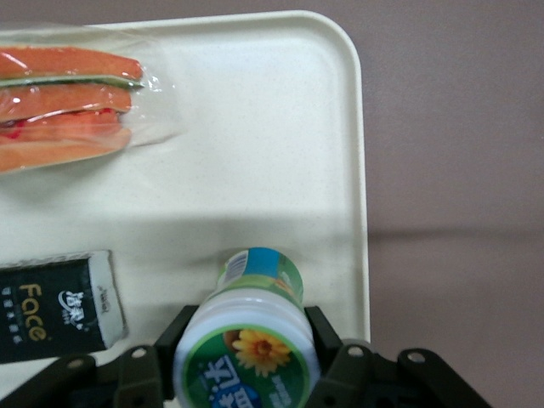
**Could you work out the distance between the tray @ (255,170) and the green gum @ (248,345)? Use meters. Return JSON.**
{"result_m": 0.104}

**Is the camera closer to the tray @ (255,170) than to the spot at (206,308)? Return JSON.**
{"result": false}

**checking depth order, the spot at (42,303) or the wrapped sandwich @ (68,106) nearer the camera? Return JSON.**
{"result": "wrapped sandwich @ (68,106)"}

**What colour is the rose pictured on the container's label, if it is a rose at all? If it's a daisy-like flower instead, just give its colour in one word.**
Yellow

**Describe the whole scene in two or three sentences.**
A cream tray with rounded corners sits on a plain brownish-grey surface, holding a layered orange item in clear plastic and a dark packet. At the bottom, a white container with green labels is between the black jaws of a gripper.

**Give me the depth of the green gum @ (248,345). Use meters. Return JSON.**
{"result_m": 0.116}

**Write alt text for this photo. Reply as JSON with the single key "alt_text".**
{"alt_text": "A robot gripper at a white and green container, over a cream tray with a dark packet and a plastic-wrapped orange item"}

